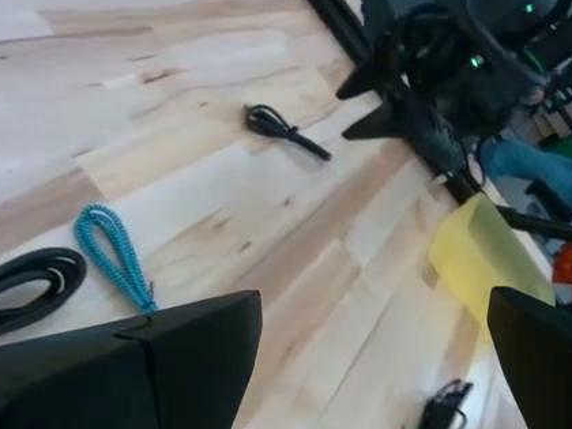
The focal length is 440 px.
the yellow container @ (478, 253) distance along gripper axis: 38.8 cm.
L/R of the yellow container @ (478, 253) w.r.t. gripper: Right.
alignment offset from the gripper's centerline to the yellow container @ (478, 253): Right: 16.3 cm, down: 14.9 cm.
